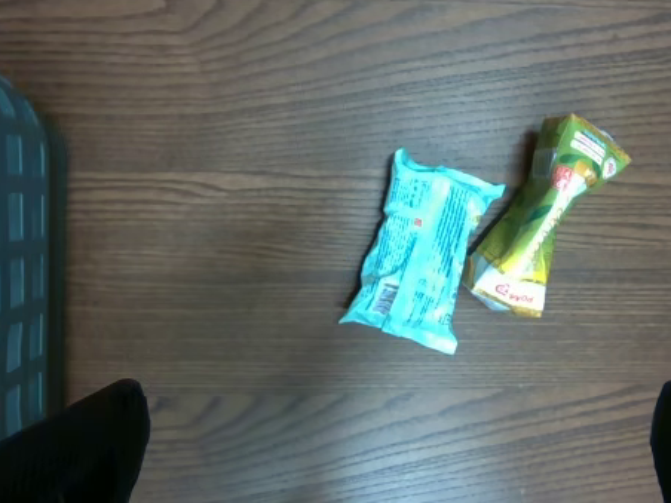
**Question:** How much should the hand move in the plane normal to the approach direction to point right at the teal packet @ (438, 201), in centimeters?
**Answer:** right 3.2 cm / down 4.9 cm

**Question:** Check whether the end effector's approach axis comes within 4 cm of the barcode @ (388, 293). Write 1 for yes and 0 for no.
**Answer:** 0

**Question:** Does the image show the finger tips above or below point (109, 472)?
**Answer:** above

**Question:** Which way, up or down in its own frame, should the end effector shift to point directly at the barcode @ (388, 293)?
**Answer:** down

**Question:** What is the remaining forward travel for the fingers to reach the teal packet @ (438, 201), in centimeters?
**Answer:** 23.3 cm

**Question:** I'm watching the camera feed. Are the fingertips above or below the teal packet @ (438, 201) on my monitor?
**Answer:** below

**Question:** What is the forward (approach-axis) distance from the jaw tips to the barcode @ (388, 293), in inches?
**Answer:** 8.2 in

